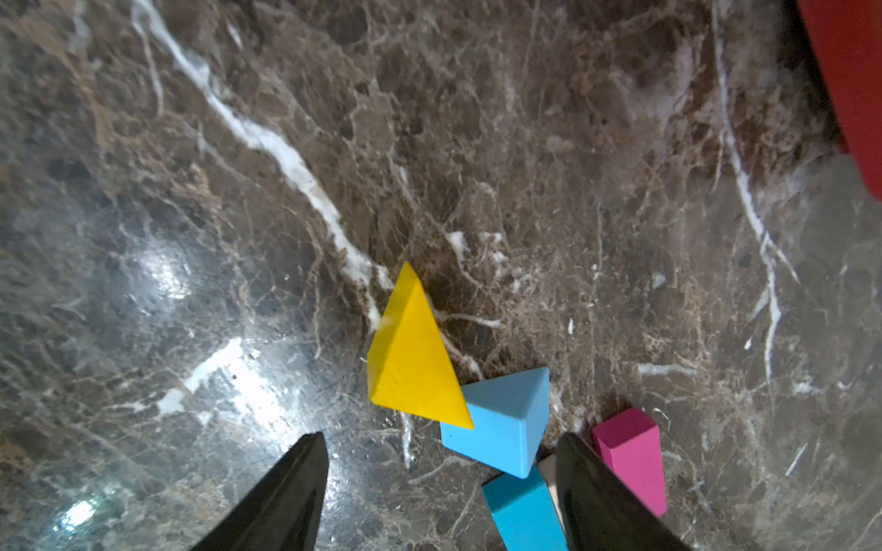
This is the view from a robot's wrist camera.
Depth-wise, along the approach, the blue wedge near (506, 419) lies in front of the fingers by 22 millimeters.
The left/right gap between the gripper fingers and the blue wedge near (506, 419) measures 27 millimeters right.
